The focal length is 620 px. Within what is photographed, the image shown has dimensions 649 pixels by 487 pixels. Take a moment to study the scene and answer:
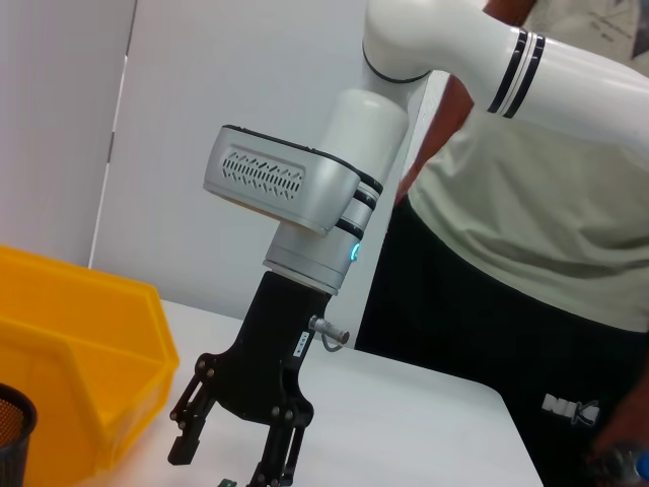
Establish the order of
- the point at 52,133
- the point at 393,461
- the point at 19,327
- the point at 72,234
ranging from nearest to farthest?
the point at 19,327, the point at 393,461, the point at 52,133, the point at 72,234

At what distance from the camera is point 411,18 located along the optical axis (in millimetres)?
407

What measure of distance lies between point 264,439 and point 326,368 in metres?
0.20

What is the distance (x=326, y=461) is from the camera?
554 mm

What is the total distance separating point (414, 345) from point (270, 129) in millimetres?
381

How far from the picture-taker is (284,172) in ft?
1.27

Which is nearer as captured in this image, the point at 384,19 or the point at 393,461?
the point at 384,19

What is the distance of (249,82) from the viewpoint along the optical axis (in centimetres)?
82.3

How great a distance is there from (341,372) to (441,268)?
0.754 feet

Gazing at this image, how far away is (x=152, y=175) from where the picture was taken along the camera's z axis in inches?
34.07

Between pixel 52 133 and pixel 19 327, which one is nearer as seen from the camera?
pixel 19 327

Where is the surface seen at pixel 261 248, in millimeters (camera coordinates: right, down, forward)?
(-80, 2, 866)

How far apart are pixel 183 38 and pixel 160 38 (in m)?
0.03

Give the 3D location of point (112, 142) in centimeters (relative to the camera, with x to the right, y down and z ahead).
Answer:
(-28.6, -14.4, 86.1)

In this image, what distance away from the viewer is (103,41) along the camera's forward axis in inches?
30.14

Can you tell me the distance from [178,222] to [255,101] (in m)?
0.20

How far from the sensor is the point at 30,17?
1.995 ft

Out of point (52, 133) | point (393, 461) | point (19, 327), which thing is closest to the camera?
point (19, 327)

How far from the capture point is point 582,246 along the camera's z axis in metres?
0.76

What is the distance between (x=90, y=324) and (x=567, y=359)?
651 mm

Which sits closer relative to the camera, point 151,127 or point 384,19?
point 384,19

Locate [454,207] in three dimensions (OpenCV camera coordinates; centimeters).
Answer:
(18.3, -5.2, 83.1)

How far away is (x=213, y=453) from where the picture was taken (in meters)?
0.53
